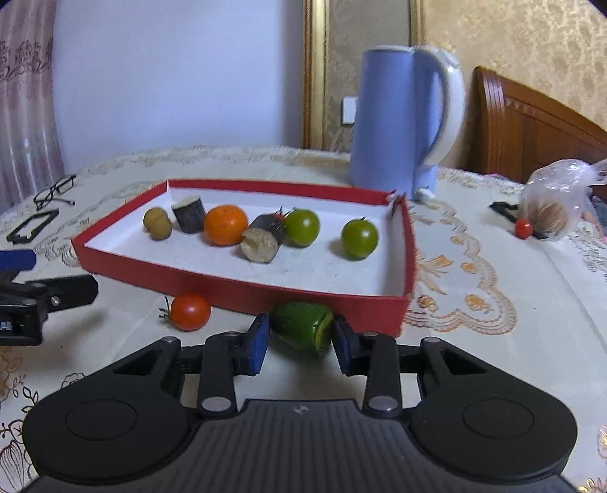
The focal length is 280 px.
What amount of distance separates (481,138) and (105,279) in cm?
114.6

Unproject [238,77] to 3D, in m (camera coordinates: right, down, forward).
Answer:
(-0.225, -0.638, 0.874)

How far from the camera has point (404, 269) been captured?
0.690ft

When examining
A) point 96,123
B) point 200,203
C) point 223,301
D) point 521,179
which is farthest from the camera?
point 96,123

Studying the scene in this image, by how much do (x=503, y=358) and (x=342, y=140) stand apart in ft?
2.88

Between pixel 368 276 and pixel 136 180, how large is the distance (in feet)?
1.66

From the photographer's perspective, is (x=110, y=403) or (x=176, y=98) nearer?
(x=110, y=403)

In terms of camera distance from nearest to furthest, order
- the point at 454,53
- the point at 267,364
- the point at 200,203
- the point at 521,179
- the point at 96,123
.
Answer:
the point at 267,364
the point at 200,203
the point at 454,53
the point at 521,179
the point at 96,123

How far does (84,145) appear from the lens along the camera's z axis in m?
0.98

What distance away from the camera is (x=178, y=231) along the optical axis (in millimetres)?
301

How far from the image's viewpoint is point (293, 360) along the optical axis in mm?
162

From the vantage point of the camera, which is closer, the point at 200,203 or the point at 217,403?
the point at 217,403

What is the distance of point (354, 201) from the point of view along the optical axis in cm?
32.6

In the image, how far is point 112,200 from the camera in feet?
1.35

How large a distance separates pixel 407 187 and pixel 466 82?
2.664 ft

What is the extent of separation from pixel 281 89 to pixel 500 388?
105.3cm

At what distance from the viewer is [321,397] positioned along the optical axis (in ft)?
0.46

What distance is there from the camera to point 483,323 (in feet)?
0.60

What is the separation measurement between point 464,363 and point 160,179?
55.8 cm

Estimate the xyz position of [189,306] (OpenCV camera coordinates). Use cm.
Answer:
(-7.2, 3.5, 17.4)

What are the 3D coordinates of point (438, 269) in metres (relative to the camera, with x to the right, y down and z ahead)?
(0.130, 0.015, 0.245)

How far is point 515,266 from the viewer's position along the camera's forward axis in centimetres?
24.6

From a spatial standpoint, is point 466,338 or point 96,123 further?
point 96,123
